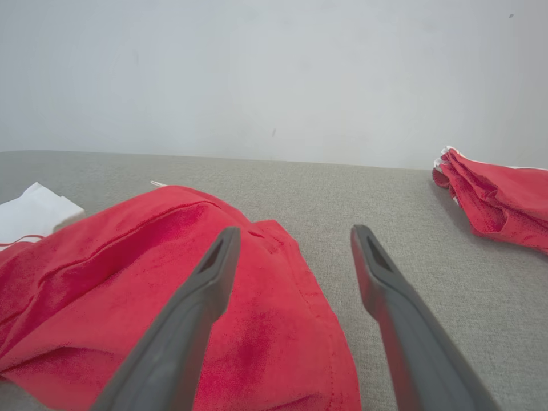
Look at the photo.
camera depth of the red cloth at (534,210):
7.8 in
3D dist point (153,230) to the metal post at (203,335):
no metal post in view
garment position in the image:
(139,297)
